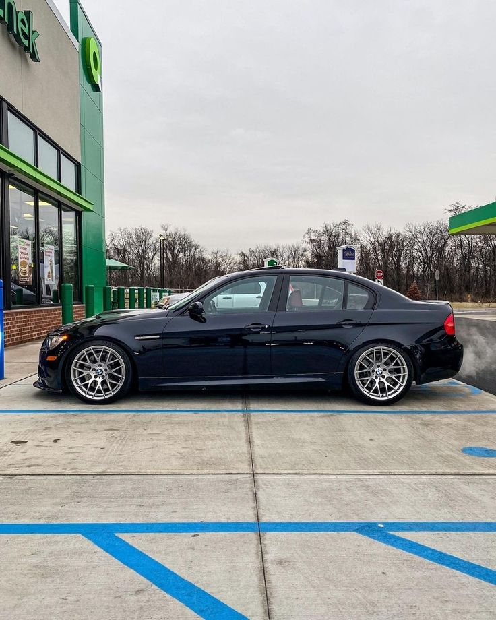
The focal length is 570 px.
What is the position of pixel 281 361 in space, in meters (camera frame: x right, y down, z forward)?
(0.37, 0.57, 6.27)

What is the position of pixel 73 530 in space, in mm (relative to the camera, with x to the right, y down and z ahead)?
(-946, 1194, 3076)

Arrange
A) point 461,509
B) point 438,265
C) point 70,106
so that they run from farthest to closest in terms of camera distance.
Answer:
point 438,265
point 70,106
point 461,509

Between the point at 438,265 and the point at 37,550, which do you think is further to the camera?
the point at 438,265

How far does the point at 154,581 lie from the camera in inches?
100

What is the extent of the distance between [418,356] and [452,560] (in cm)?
372

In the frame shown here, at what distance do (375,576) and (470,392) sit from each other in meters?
5.18

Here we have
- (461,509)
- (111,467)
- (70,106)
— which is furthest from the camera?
(70,106)

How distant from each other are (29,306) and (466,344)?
9908mm

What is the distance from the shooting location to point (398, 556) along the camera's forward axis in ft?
9.16

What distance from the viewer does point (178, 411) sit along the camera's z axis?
5973 millimetres

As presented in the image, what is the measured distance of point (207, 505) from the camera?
343 centimetres

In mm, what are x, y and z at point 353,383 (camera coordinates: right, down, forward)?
(1169, 818, 6301)

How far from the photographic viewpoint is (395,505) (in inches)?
135

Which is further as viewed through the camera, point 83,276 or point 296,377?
point 83,276

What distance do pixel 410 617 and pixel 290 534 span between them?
0.87 meters

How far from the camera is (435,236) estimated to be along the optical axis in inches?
2798

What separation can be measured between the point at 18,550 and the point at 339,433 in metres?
2.98

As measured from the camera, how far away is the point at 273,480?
152 inches

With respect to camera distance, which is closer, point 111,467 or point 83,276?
point 111,467

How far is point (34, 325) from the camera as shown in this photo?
44.4ft

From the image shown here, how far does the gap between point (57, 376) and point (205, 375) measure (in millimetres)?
1662

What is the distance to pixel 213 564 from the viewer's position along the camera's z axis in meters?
2.72
